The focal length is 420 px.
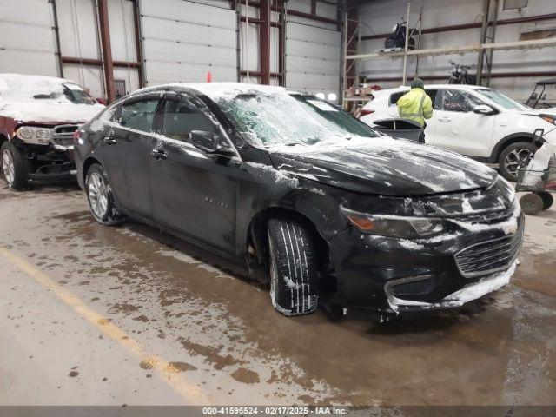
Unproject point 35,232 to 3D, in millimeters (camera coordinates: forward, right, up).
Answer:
(4305, -2469, -243)

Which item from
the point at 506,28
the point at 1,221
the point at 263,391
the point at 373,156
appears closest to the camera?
the point at 263,391

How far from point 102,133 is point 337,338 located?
9.82 feet

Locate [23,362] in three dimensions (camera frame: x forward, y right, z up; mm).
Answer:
(2221, -1337, -809)

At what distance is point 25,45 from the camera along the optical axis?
9.98 metres

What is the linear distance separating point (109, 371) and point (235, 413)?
0.72 metres

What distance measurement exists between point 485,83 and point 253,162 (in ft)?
45.1

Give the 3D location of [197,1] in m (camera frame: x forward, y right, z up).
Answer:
(13.02, -2.47, 6.37)

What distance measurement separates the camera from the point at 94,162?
437 centimetres

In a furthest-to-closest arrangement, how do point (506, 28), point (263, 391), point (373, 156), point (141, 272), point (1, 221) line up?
point (506, 28), point (1, 221), point (141, 272), point (373, 156), point (263, 391)

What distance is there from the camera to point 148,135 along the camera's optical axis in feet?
11.6

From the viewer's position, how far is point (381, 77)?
16891 millimetres

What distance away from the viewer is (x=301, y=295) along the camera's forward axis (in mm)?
2521

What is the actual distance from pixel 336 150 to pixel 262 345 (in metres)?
1.28

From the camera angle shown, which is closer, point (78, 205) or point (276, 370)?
point (276, 370)

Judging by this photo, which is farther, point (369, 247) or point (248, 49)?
point (248, 49)

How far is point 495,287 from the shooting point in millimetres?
2381

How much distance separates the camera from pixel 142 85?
12.3 metres

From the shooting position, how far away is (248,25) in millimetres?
14750

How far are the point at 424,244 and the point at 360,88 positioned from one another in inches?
607

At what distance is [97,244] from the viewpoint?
394cm

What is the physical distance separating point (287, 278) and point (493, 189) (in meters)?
1.32

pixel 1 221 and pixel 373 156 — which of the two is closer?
pixel 373 156
